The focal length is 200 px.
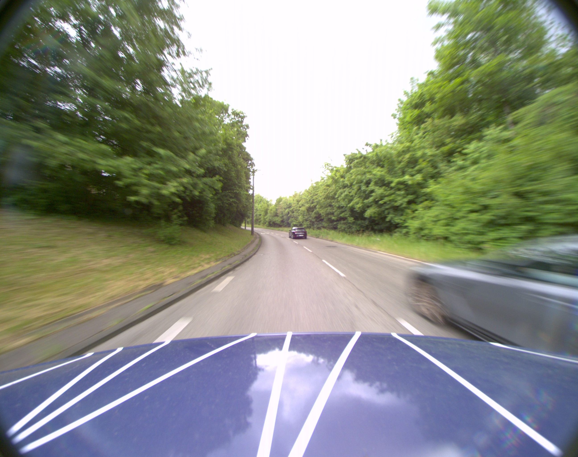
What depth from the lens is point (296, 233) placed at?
22.5 metres

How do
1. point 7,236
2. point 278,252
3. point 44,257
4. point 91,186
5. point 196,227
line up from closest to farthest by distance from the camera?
point 44,257 → point 7,236 → point 91,186 → point 278,252 → point 196,227

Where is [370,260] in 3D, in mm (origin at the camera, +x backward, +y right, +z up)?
(-9511, 3763, -1372)

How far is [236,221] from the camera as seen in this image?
33.6 m

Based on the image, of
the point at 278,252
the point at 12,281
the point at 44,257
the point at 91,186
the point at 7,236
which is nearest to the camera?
the point at 12,281

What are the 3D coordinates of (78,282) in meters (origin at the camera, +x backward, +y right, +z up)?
(-4.65, -4.84, -1.18)

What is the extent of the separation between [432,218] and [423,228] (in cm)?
60

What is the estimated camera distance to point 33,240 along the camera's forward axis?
566 centimetres

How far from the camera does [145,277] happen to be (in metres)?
5.51

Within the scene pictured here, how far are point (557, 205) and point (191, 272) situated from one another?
9889 mm

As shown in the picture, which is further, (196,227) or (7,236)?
(196,227)

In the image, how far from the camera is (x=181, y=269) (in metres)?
6.72

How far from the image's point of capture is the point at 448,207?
28.2ft

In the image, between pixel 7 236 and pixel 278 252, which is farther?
pixel 278 252

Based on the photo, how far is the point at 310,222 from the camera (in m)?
34.7

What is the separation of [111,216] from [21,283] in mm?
5523

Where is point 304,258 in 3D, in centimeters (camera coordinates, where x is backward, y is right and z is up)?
(-1032, 75, -142)

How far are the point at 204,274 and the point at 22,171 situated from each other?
679 centimetres

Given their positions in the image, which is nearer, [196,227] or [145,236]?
[145,236]

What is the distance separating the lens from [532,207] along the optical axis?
225 inches

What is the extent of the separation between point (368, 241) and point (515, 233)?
7.76 m

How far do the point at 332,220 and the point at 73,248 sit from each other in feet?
76.9

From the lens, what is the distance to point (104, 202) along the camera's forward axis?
7876 mm
